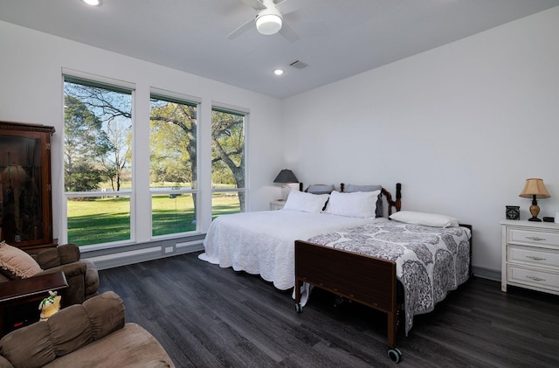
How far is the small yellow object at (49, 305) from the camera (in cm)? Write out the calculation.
Edge pixels: (60, 295), (39, 320)
Actual span ≈ 18.6 cm
Span in pixels = √((60 - 39)² + (320 - 295)²) = 33 px
Focal length ≈ 260 px
Distance = focal length · actual span / span in pixels = 260 · 18.6 / 33 = 146.5 cm
